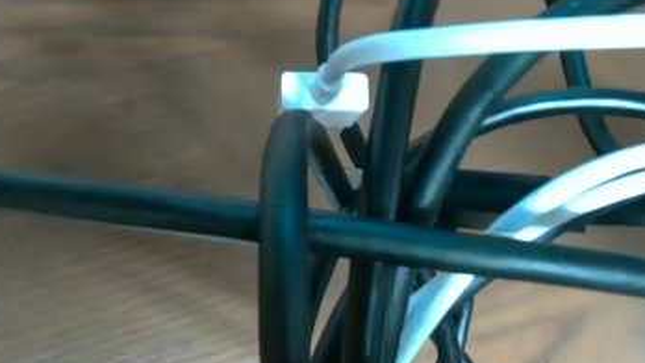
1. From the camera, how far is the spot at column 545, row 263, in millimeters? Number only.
75
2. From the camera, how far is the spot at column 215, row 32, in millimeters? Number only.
284
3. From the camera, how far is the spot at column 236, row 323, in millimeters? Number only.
253
